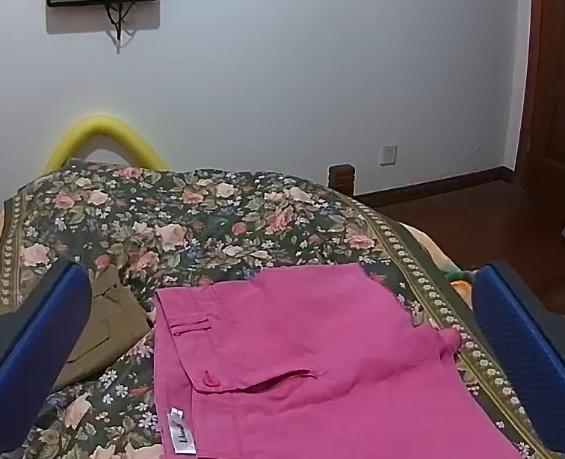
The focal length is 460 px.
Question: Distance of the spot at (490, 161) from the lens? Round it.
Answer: The camera is 2.43 m from the spot at (490, 161).

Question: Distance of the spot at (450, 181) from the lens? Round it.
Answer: The camera is 2.35 m from the spot at (450, 181).

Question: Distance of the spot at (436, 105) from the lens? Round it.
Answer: The camera is 2.09 m from the spot at (436, 105).

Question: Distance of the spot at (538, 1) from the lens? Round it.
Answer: The camera is 1.89 m from the spot at (538, 1).

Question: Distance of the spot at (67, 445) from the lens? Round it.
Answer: The camera is 0.39 m from the spot at (67, 445).

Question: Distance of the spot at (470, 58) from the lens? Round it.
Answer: The camera is 2.05 m from the spot at (470, 58).

